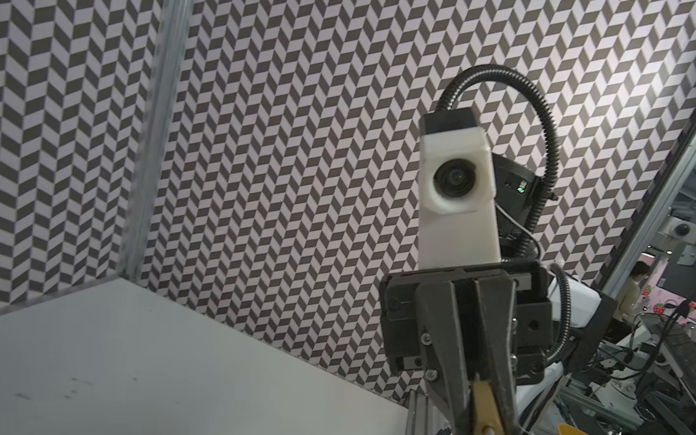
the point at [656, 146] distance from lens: 575 millimetres.
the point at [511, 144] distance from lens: 643 millimetres.
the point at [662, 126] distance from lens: 570 millimetres.
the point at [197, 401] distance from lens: 547 millimetres.
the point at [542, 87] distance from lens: 619 millimetres.
